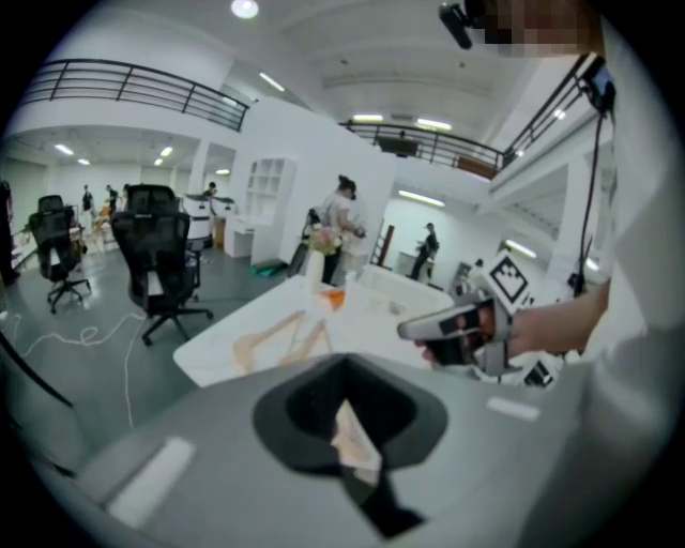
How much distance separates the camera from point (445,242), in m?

3.72 m.

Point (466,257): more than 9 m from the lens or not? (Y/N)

N.

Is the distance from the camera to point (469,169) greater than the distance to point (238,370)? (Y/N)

Y.

